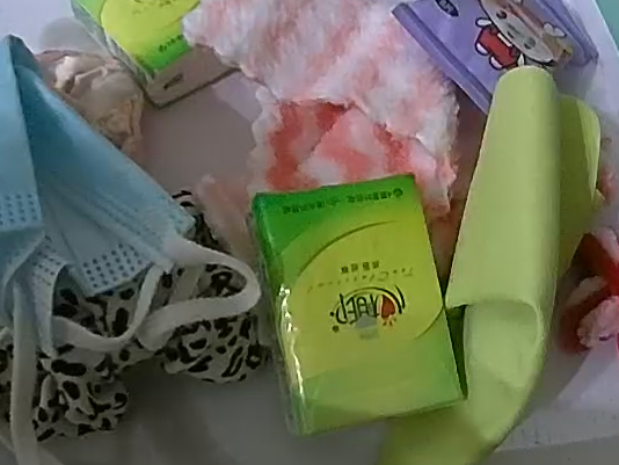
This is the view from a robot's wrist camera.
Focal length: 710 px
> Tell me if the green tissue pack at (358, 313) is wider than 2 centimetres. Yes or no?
Yes
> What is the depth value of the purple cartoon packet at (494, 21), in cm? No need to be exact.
21 centimetres
